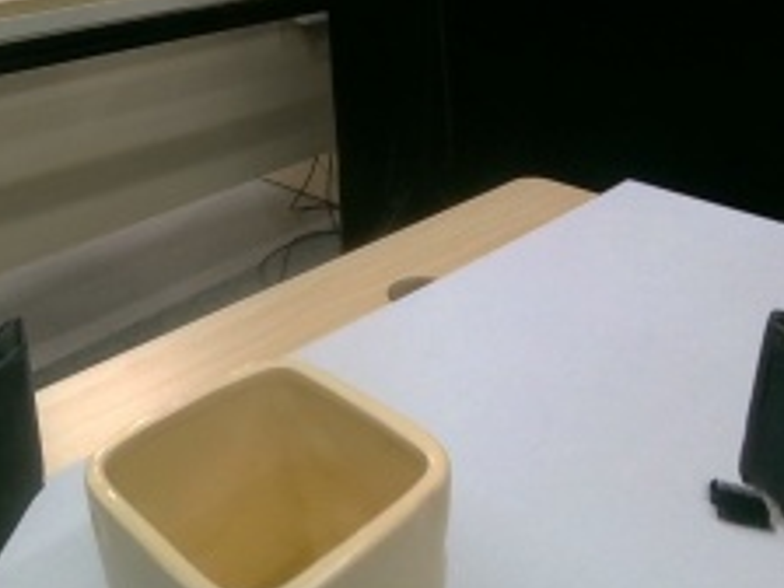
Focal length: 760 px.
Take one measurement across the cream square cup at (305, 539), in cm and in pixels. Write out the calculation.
Real size: about 9.4 cm
Endpoints: (99, 539), (442, 539)
Size in the image = 442 - 99 = 343 px
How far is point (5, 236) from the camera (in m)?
1.468
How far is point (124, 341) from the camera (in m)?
1.760
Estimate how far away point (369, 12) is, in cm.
138.9
